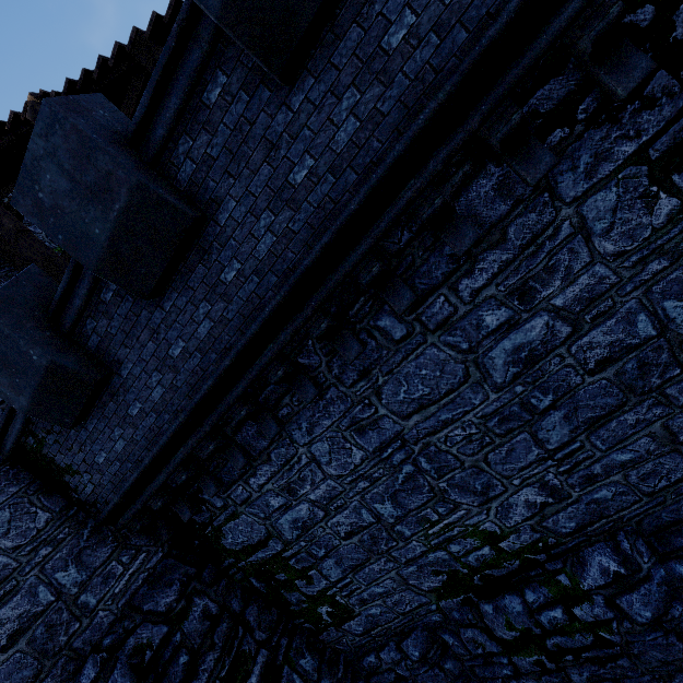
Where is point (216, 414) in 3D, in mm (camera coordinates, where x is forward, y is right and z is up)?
(5425, -1940, -1145)

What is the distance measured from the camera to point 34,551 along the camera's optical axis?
20.2ft

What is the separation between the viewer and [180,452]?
233 inches

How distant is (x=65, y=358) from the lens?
16.5 feet

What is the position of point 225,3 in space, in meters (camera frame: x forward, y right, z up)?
(3.00, -0.99, 2.86)

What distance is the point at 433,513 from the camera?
5883 mm

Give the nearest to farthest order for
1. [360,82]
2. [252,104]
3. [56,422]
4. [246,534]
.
1. [360,82]
2. [252,104]
3. [56,422]
4. [246,534]

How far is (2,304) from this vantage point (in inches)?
196

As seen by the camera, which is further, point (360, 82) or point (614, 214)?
point (614, 214)

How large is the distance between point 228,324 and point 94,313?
2105 millimetres

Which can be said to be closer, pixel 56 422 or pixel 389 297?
pixel 389 297

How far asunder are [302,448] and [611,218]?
525 cm

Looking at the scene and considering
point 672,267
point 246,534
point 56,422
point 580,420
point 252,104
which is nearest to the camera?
point 252,104

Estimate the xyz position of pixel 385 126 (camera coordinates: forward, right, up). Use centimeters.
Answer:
(353, 44, 216)

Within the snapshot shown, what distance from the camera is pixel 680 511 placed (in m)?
5.01

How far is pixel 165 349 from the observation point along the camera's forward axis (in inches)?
200

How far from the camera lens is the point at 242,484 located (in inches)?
256

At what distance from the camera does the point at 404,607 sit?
6.90 m

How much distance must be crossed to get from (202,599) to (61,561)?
2.67m

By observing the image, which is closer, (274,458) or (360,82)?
(360,82)

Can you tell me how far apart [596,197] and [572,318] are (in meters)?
1.39

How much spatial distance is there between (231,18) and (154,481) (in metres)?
6.73

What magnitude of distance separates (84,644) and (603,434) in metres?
8.87
